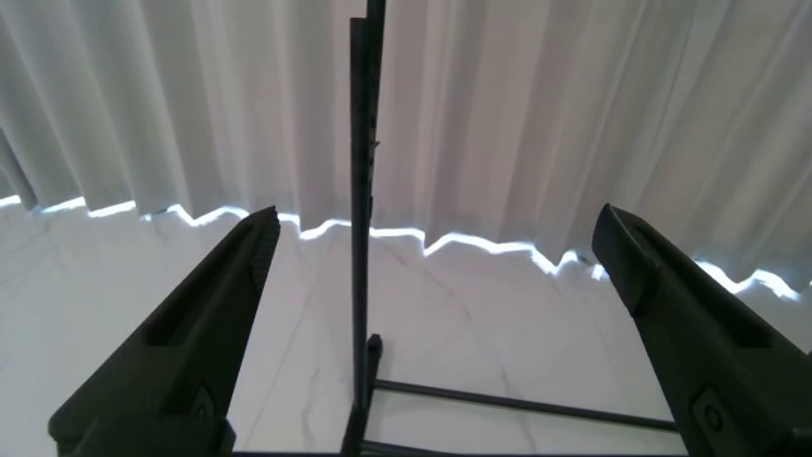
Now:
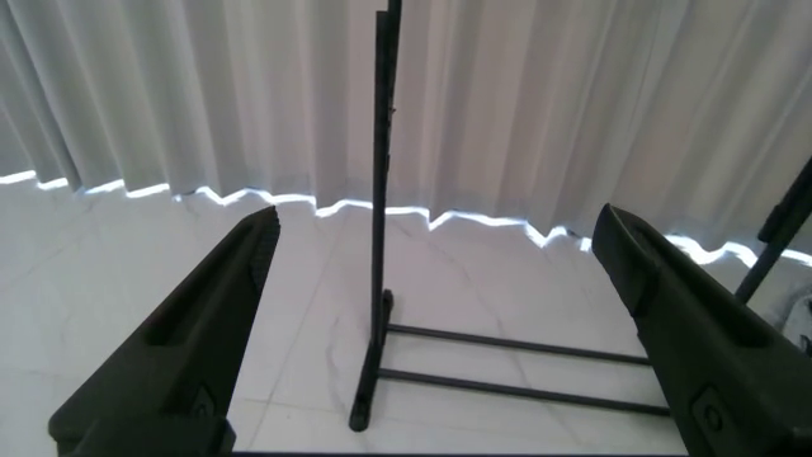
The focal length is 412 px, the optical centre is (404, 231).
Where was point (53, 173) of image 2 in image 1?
[5, 190]
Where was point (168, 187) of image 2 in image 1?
[134, 205]
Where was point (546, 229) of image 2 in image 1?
[556, 256]
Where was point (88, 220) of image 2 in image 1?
[39, 245]
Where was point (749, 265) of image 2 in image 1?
[779, 296]
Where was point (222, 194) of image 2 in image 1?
[194, 215]
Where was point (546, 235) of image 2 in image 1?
[556, 263]
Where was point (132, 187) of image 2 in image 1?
[94, 205]
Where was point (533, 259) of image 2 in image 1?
[542, 293]
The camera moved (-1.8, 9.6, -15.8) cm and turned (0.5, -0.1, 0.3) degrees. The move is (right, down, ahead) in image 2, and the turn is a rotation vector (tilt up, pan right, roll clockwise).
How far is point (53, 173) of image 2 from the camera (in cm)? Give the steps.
Same point in image 1: (5, 190)
Lens distortion: small
Corrected for the turn = (5, 190) rotated by (-0.5, 0.1, -0.3) degrees = (7, 196)
Disparity in x = 7 − 53 = -46 px
Pixels from centre = 7 − 404 = -397 px
Depth = (focal length × move right − pixels from centre × move ahead) ÷ disparity = (412 × (-1.8) − (-397) × (-15.8)) ÷ (-46) = (-741.6 − 6272.6) ÷ (-46) = -7014.2 ÷ (-46) = 152.5 cm
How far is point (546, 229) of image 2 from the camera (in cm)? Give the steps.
Same point in image 1: (556, 256)
Lens distortion: small
Corrected for the turn = (556, 256) rotated by (-0.5, 0.1, -0.3) degrees = (557, 259)
Disparity in y = 259 − 229 = 30 px
Pixels from centre = 259 − 231 = 28 px
Depth = (focal length × move down − pixels from centre × move ahead) ÷ disparity = (412 × 9.6 − 28 × (-15.8)) ÷ 30 = (3955.2 − (-442.4)) ÷ 30 = 4397.6 ÷ 30 = 146.6 cm
